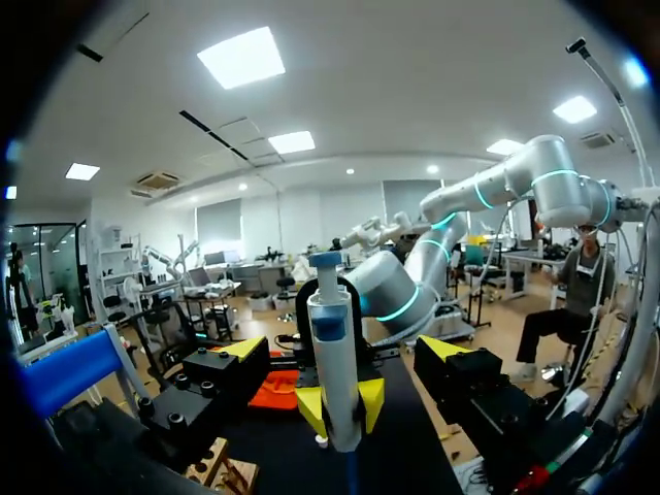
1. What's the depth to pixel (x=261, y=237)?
The depth is 209.5 in.
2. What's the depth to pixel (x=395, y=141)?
The depth is 123.4 in.
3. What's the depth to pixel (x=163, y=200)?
The depth is 139.1 in.
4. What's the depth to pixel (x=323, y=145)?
The depth is 124.3 in.
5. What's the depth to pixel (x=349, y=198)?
The depth is 205.0 in.
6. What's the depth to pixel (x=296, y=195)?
The depth is 205.6 in.
